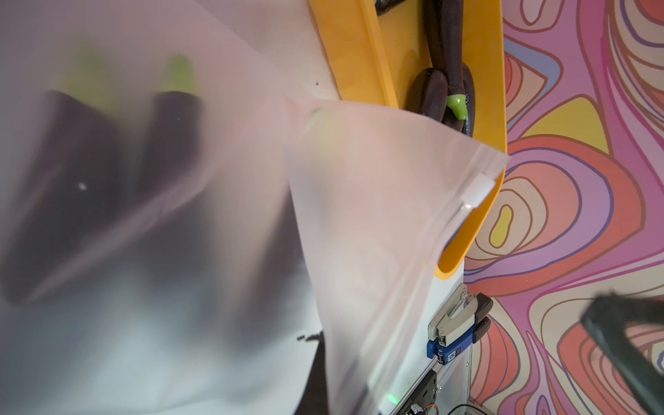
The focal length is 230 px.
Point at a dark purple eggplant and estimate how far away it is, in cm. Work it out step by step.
Position in the image: (427, 94)
Edge pixels: (411, 85), (446, 99)
Apparent span = sqrt((446 - 411)^2 + (99 - 85)^2) = 38 px
Physical span ≈ 4.5 cm
Depth = focal length * physical span / apparent span = 230 * 4.5 / 38 = 27.2 cm
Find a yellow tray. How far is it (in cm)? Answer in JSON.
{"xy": [377, 51], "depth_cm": 16.4}
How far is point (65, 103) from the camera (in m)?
0.113
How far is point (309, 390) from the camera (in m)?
0.063
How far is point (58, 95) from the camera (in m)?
0.111
